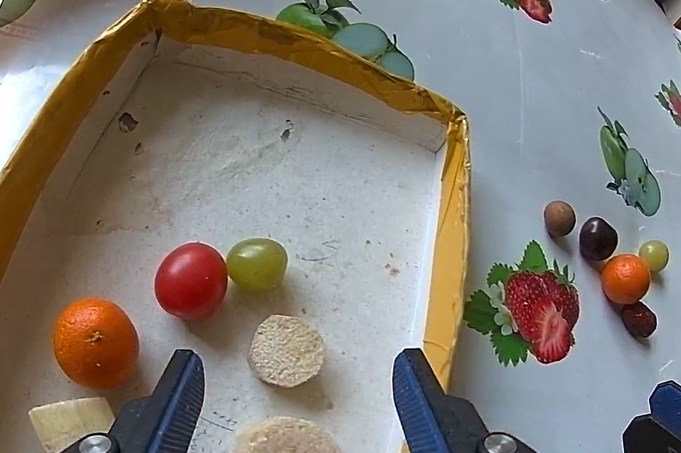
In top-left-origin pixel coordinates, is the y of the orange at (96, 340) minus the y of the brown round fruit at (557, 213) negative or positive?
positive
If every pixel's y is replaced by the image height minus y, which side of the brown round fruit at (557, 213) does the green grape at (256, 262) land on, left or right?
left
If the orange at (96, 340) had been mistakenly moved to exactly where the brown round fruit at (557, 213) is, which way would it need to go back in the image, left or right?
left
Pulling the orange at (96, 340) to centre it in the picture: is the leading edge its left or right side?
right
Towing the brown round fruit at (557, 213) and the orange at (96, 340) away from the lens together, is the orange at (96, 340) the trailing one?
yes
